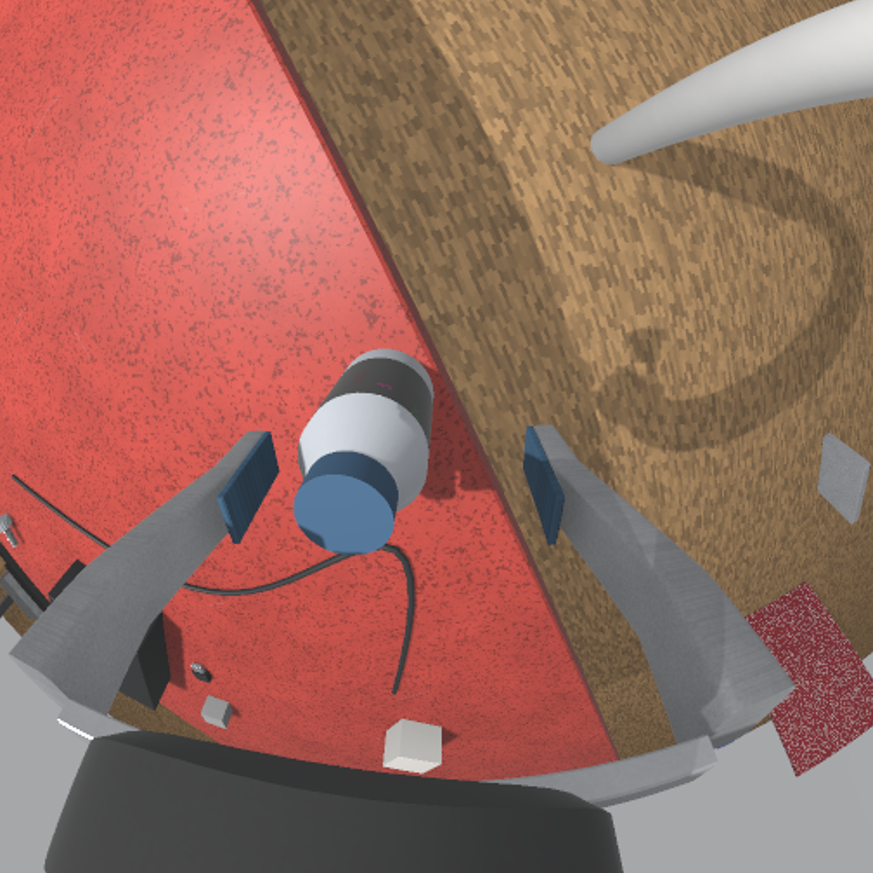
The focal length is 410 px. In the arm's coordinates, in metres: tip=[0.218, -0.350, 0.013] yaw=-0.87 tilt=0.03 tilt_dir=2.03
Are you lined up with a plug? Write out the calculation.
Plug: at (201, 672)
Where the gripper would land: (400, 433)
Error right in the image ~ -0.244 m
Error up in the image ~ -0.315 m
Image right, in the arm's axes = (cos(yaw), sin(yaw)) = (cos(-0.87), sin(-0.87)) = (0.645, -0.764)
Image up, in the arm's axes = (-sin(yaw), cos(yaw)) = (0.764, 0.645)
Move = error right * image right + error up * image up = -0.244 * (0.645, -0.764) + (-0.315) * (0.764, 0.645) = (-0.398, -0.017) m
Target = tip + move = (0.218, -0.350) + (-0.398, -0.017) = (-0.180, -0.367) m
Distance to move = sqrt((-0.398)**2 + (-0.017)**2) = 0.398 m
Lined up (within 0.02 m)? 0.398 >= 0.02, so no
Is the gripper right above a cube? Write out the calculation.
Cube: at (413, 747)
Where the gripper would land: (400, 433)
Error right in the image ~ -0.019 m (as if seen from straight overhead; perspective puts the point's pixel right of the landing spot)
Error up in the image ~ -0.374 m
Image right, in the arm's axes = (cos(yaw), sin(yaw)) = (cos(-0.87), sin(-0.87)) = (0.645, -0.764)
Image up, in the arm's axes = (-sin(yaw), cos(yaw)) = (0.764, 0.645)
Move = error right * image right + error up * image up = -0.019 * (0.645, -0.764) + (-0.374) * (0.764, 0.645) = (-0.298, -0.227) m
Target = tip + move = (0.218, -0.350) + (-0.298, -0.227) = (-0.080, -0.577) m
Distance to move = sqrt((-0.298)**2 + (-0.227)**2) = 0.375 m
Lined up (within 0.02 m)? 0.375 >= 0.02, so no
